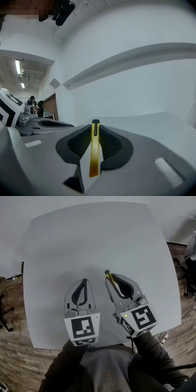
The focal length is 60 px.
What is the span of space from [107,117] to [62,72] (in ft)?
4.216

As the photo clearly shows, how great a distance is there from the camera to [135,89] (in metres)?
0.570

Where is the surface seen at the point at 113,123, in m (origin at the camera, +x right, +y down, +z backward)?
(0.160, 0.258, -0.547)

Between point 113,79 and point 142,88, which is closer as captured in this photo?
point 142,88

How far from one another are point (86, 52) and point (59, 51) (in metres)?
1.080

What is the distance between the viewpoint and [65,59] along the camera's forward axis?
1030 mm

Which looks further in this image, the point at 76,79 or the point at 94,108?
the point at 76,79

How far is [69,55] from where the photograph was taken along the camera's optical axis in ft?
3.154

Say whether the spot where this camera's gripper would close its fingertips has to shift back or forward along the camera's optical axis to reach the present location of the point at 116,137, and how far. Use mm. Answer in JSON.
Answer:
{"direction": "back", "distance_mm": 47}

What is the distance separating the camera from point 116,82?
67.7 cm

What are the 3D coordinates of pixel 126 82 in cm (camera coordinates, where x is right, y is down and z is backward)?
(32.9, -18.3, -61.6)

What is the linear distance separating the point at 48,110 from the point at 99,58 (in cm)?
324.8

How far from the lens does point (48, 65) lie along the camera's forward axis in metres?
1.921

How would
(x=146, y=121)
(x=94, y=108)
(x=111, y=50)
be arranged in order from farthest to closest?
(x=94, y=108) → (x=111, y=50) → (x=146, y=121)

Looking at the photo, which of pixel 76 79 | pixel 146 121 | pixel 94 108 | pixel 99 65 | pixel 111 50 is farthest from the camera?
pixel 76 79

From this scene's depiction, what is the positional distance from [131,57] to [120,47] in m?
0.181

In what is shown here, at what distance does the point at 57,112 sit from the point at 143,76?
233.8cm

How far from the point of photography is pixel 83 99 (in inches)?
38.50

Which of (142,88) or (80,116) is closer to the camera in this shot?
(142,88)

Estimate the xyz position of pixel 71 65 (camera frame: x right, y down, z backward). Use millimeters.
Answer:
(-468, -570, -902)

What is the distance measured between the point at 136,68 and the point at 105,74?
38.6 cm

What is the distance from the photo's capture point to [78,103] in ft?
3.456

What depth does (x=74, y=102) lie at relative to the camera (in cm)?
112.3

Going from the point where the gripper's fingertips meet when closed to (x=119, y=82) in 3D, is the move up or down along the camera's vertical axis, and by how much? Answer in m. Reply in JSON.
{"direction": "up", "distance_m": 0.233}

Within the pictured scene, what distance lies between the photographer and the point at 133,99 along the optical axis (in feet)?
1.933

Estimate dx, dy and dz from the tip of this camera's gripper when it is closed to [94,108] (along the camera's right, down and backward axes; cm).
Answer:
(-4.9, 11.6, -77.0)

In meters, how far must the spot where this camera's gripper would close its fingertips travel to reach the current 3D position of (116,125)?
0.476
